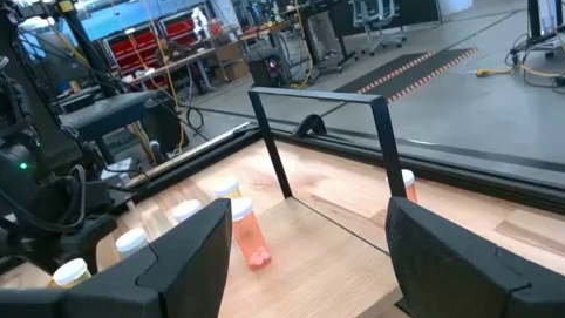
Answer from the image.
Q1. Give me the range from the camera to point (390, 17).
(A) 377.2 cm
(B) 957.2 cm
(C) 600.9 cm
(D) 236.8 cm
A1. (A) 377.2 cm

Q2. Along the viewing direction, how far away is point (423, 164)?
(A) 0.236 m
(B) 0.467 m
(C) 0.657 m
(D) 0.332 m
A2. (B) 0.467 m

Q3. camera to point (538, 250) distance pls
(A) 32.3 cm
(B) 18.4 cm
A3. (A) 32.3 cm

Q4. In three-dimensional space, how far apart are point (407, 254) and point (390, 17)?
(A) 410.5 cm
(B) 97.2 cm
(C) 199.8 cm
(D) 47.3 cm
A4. (A) 410.5 cm

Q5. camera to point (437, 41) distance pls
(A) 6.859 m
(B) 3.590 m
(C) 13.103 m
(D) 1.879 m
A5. (B) 3.590 m

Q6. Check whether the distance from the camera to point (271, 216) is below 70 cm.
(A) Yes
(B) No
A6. (A) Yes

